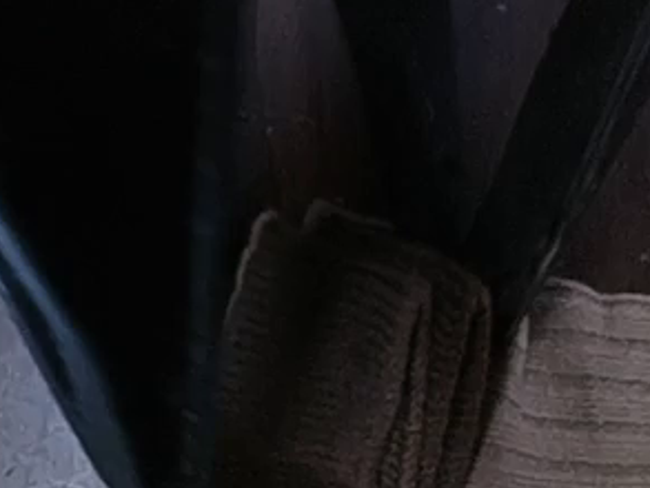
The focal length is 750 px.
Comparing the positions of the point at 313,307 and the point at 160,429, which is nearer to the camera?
the point at 160,429

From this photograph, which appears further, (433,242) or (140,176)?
(433,242)

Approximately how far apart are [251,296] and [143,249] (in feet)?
0.22

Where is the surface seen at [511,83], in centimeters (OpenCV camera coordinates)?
(3.5, -3.0, 13.6)

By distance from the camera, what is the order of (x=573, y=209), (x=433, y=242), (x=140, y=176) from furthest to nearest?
(x=433, y=242)
(x=573, y=209)
(x=140, y=176)

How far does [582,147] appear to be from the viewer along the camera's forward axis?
87 mm

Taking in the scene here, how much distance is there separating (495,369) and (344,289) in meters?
0.03

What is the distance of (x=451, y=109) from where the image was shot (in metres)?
0.11

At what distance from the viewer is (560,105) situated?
88 millimetres

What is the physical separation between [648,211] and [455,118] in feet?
0.14

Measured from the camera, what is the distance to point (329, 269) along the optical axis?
0.371ft

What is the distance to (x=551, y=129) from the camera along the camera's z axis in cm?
9.0

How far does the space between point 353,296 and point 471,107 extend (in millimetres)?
46

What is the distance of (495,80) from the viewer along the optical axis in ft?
0.45

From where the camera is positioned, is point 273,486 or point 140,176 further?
point 273,486

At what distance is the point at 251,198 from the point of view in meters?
0.13

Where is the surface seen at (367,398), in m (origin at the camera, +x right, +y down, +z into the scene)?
(0.006, 0.022, 0.105)

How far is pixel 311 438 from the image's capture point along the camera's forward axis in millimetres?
103

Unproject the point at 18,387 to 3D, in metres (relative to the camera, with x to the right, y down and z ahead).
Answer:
(-0.049, 0.024, 0.113)

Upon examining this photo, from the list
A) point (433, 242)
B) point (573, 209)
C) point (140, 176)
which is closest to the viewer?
point (140, 176)

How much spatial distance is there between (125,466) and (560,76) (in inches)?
2.57

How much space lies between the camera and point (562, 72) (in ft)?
0.28

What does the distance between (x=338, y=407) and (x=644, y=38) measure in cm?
6.3
